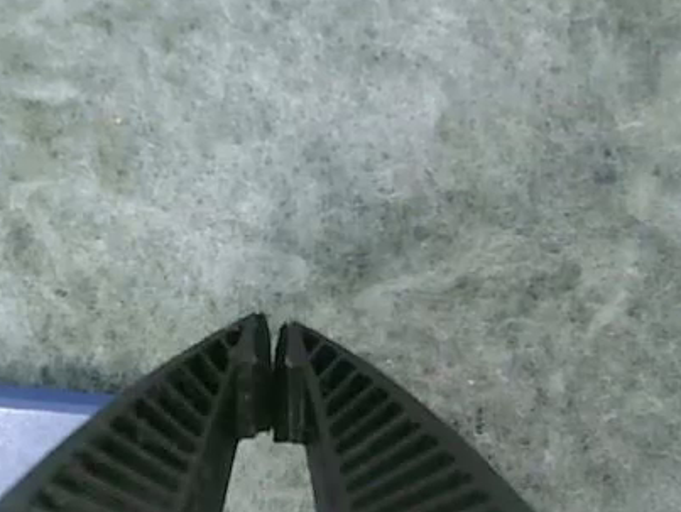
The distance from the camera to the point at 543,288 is 6.0 in.
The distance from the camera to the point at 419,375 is 5.9 in.
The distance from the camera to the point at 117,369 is 5.6 in.
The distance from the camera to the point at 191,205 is 5.6 in.
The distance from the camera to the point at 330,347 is 4.8 in.
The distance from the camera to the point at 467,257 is 5.9 in.
